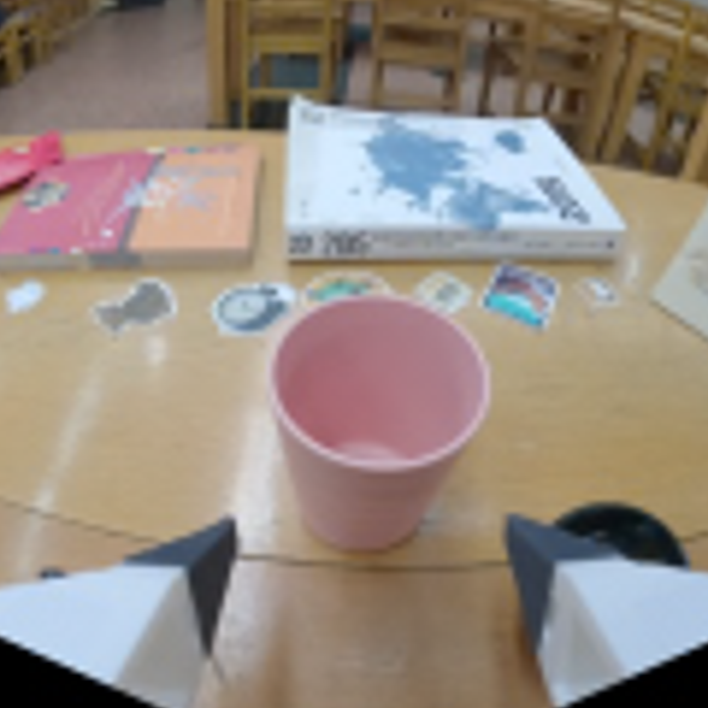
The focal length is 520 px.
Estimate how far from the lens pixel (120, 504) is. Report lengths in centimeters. 24.1
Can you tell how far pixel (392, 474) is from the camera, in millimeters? 162
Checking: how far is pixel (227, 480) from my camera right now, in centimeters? 25.8
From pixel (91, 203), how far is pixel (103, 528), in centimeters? 28.5
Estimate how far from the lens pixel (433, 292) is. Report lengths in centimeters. 36.3
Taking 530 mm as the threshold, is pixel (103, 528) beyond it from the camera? Nope
